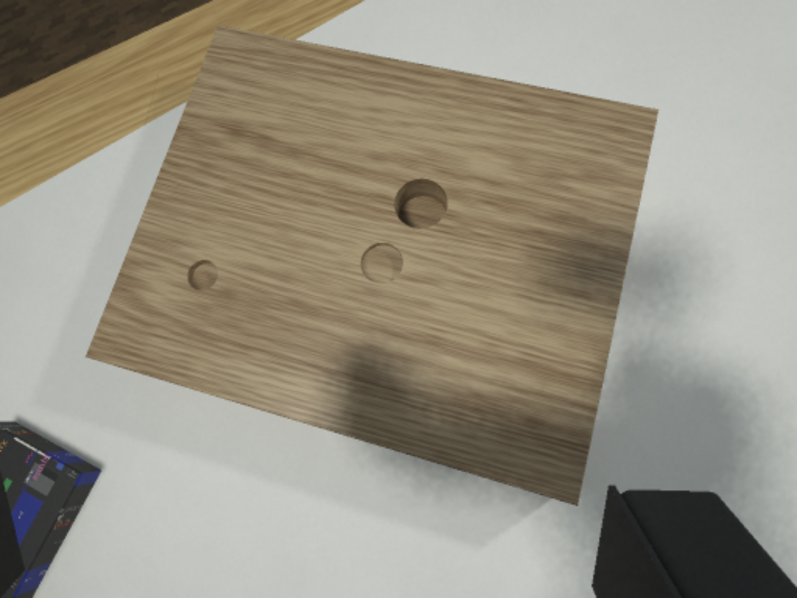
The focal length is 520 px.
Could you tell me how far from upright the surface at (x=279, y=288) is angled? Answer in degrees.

approximately 90 degrees

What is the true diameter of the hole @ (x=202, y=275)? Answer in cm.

approximately 1.4 centimetres

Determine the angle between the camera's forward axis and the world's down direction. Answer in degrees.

approximately 14 degrees

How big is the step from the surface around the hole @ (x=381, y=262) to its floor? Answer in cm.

approximately 0.4 centimetres

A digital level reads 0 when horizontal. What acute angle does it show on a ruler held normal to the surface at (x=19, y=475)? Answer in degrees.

approximately 90 degrees

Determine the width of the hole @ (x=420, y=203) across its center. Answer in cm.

approximately 2.4 centimetres

